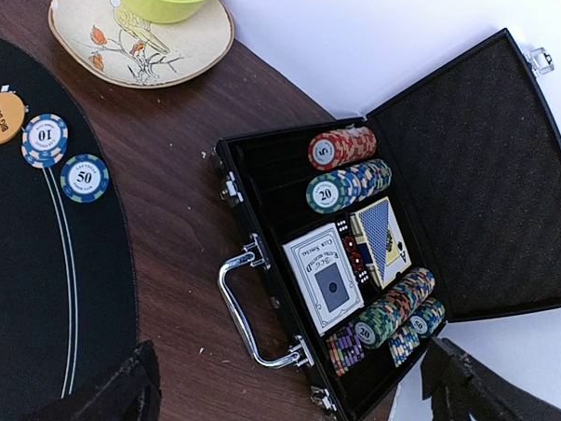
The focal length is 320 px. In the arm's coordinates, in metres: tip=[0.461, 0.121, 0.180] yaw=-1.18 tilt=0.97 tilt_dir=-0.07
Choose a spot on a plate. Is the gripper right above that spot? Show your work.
Plate: at (130, 52)
Where the gripper would land: (179, 338)
Gap right in the picture ≈ -0.091 m
Gap up in the picture ≈ 0.246 m
Picture right, in the arm's axes = (cos(yaw), sin(yaw)) = (cos(-1.18), sin(-1.18)) = (0.381, -0.925)
Picture up, in the arm's axes = (-sin(yaw), cos(yaw)) = (0.925, 0.381)
Move = gap right * picture right + gap up * picture up = -0.091 * (0.381, -0.925) + 0.246 * (0.925, 0.381) = (0.193, 0.178) m
Goal = tip + move = (0.461, 0.121) + (0.193, 0.178) = (0.654, 0.299) m
Distance to move = sqrt(0.193^2 + 0.178^2) = 0.263 m
Lined up (within 0.02 m)? 0.263 >= 0.02, so no
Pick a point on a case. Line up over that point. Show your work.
Case: at (484, 193)
Where the gripper would land: (179, 338)
Gap right in the picture ≈ 0.274 m
Gap up in the picture ≈ 0.136 m
Picture right, in the arm's axes = (cos(yaw), sin(yaw)) = (cos(-1.18), sin(-1.18)) = (0.381, -0.925)
Picture up, in the arm's axes = (-sin(yaw), cos(yaw)) = (0.925, 0.381)
Move = gap right * picture right + gap up * picture up = 0.274 * (0.381, -0.925) + 0.136 * (0.925, 0.381) = (0.230, -0.202) m
Goal = tip + move = (0.461, 0.121) + (0.230, -0.202) = (0.691, -0.081) m
Distance to move = sqrt(0.230^2 + (-0.202)^2) = 0.306 m
Lined up before the move (within 0.02 m)? 0.306 >= 0.02, so no
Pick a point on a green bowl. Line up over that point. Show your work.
Green bowl: at (142, 1)
Where the gripper would land: (179, 338)
Gap right in the picture ≈ -0.097 m
Gap up in the picture ≈ 0.276 m
Picture right, in the arm's axes = (cos(yaw), sin(yaw)) = (cos(-1.18), sin(-1.18)) = (0.381, -0.925)
Picture up, in the arm's axes = (-sin(yaw), cos(yaw)) = (0.925, 0.381)
Move = gap right * picture right + gap up * picture up = -0.097 * (0.381, -0.925) + 0.276 * (0.925, 0.381) = (0.218, 0.195) m
Goal = tip + move = (0.461, 0.121) + (0.218, 0.195) = (0.679, 0.316) m
Distance to move = sqrt(0.218^2 + 0.195^2) = 0.292 m
Lined up before the move (within 0.02 m)? 0.292 >= 0.02, so no
